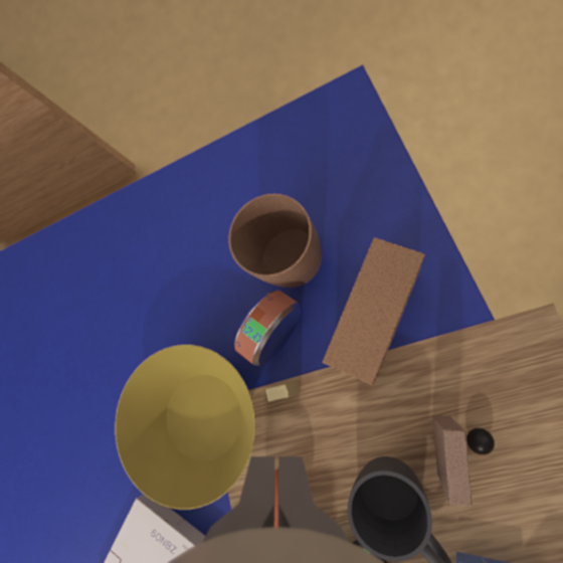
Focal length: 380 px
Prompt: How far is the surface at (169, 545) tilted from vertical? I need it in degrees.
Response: about 90°

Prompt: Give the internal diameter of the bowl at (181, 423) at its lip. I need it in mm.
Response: about 172 mm

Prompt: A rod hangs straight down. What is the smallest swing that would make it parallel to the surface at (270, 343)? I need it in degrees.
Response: about 1°

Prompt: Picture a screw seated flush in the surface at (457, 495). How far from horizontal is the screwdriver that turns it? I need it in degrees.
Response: about 90°

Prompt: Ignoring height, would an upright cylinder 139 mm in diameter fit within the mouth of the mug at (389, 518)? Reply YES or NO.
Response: NO

